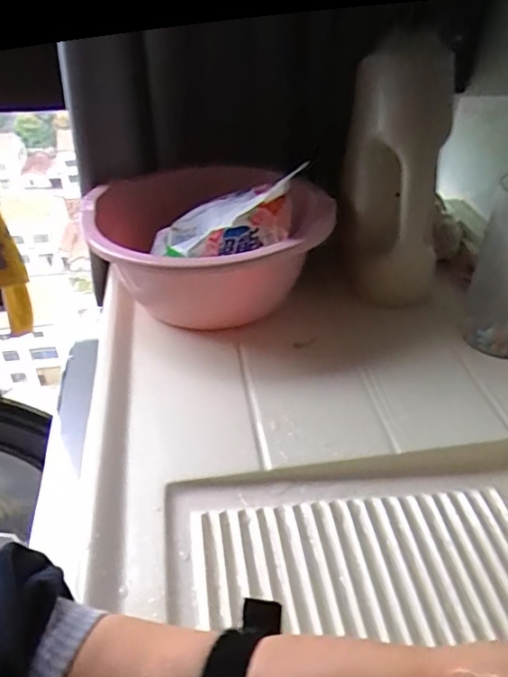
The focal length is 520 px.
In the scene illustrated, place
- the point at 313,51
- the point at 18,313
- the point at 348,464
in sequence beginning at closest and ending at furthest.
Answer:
1. the point at 348,464
2. the point at 313,51
3. the point at 18,313

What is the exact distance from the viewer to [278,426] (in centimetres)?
57.0

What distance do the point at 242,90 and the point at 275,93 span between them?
3.63 inches

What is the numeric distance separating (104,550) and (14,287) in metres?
0.585

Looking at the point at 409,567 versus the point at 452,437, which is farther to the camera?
the point at 452,437

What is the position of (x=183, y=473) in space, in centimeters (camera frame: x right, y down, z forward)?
(-7.1, 13.6, 52.6)

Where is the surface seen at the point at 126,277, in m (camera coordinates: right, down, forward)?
(-0.175, -0.084, 0.722)

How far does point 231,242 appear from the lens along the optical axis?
679 millimetres

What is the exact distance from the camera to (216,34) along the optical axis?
49.9 cm

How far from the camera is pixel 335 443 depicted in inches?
21.56

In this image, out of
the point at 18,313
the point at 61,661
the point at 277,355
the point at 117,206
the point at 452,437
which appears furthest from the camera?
the point at 18,313

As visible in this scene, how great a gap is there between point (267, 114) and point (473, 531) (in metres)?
0.625

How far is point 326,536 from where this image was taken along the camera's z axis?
0.484m

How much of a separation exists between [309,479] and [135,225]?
1.849ft

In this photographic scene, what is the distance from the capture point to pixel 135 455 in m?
0.546

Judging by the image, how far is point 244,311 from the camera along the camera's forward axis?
0.695 meters

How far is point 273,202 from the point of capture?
2.113 feet

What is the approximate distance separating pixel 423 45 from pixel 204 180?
0.350 metres

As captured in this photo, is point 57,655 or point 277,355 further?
point 277,355

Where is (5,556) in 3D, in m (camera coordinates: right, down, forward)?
(-0.127, 0.112, 0.269)

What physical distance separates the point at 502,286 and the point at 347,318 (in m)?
0.189

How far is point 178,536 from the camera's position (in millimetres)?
479

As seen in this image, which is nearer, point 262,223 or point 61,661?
point 61,661
